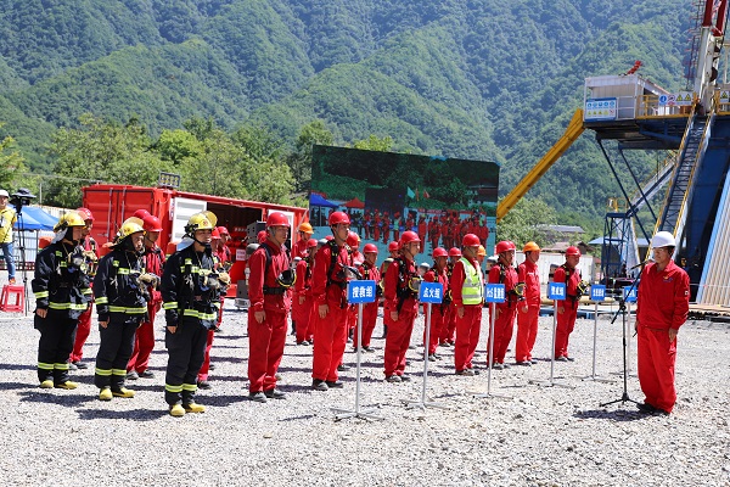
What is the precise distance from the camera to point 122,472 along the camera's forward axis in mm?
6773

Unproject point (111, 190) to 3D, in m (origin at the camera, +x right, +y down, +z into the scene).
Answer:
(-6.62, -1.38, 22.17)

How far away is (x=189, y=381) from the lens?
9289mm

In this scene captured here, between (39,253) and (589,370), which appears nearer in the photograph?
(39,253)

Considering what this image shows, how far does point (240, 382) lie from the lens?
11703 mm

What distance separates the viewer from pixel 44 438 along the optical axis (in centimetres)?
775

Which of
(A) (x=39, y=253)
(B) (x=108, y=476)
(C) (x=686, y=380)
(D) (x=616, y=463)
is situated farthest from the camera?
(C) (x=686, y=380)

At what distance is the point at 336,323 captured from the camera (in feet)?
37.3

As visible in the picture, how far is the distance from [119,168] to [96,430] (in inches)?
1982

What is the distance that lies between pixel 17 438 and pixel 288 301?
12.2 ft

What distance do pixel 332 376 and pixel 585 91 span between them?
1291 inches

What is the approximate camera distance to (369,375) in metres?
13.1

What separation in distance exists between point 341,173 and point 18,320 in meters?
15.3

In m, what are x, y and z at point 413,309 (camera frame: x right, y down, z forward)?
(0.70, 0.97, 12.38)

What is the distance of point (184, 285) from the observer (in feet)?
30.1

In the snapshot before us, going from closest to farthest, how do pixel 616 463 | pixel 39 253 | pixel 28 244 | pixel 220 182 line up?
pixel 616 463
pixel 39 253
pixel 28 244
pixel 220 182

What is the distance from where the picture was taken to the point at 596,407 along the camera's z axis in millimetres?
10938

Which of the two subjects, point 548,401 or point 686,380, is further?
point 686,380

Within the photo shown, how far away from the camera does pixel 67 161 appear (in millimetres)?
60062

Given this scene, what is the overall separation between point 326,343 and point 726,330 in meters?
19.1

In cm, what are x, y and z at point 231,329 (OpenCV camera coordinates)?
(-304, 196, 1936)

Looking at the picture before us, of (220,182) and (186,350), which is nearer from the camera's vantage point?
(186,350)

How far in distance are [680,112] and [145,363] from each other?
110 ft
